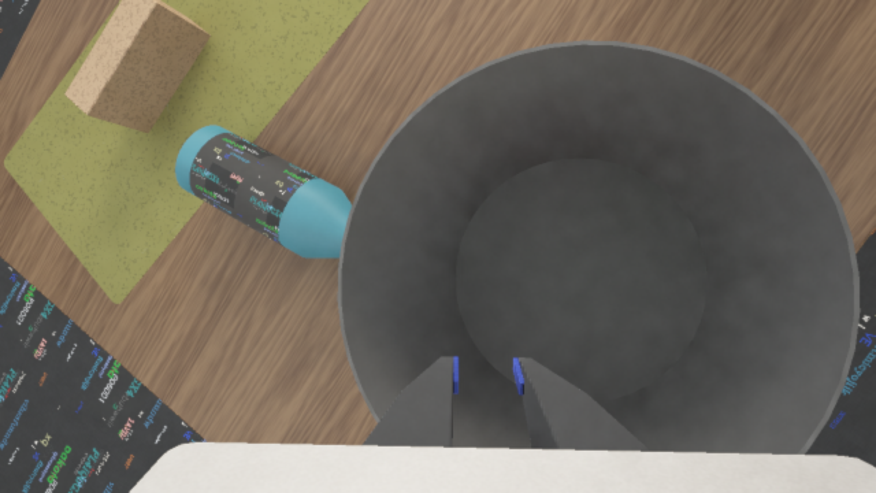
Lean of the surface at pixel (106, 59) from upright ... 90 deg
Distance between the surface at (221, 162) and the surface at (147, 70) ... 126 mm
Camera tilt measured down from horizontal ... 75 deg
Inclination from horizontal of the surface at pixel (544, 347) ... 0 deg
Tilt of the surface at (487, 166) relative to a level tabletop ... 82 deg
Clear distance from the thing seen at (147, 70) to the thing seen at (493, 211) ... 281 mm
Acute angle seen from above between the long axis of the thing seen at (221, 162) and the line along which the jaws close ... 27 deg
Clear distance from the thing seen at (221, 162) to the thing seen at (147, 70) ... 83 mm
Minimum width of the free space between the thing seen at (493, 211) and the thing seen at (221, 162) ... 44 mm
